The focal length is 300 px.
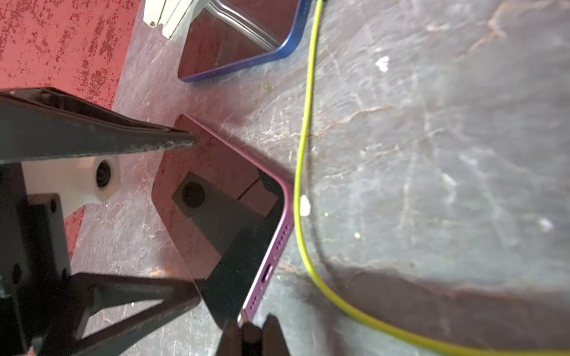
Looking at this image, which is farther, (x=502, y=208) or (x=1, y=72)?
(x=1, y=72)

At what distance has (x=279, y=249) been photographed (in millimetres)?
132

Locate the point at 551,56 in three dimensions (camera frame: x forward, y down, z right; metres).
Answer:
(0.082, -0.028, 0.064)

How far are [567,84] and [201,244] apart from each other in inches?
6.46

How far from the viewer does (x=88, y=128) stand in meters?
0.10

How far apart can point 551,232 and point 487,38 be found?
52 mm

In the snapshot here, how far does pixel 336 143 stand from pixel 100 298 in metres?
0.16

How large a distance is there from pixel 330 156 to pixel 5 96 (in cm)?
11.7

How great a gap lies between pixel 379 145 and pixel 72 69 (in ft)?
2.05

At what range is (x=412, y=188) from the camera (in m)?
0.10

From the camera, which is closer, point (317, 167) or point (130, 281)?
point (317, 167)

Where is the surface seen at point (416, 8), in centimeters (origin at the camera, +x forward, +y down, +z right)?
(11.2, -5.6, 4.6)

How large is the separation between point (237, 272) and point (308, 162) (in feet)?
0.20

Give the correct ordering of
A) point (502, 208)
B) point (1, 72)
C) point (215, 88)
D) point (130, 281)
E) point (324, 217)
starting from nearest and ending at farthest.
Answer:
point (502, 208) → point (324, 217) → point (130, 281) → point (215, 88) → point (1, 72)

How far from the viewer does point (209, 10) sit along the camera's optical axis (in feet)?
0.76

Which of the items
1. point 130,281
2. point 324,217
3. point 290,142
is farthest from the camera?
point 130,281

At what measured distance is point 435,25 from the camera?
105 mm

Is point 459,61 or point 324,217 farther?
point 324,217

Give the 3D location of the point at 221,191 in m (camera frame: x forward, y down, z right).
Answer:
(0.175, 0.007, -0.039)

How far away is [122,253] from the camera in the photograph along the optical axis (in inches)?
11.19

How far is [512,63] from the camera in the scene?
0.287 ft

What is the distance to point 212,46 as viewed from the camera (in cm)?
21.5

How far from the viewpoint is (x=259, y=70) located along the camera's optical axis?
0.587ft
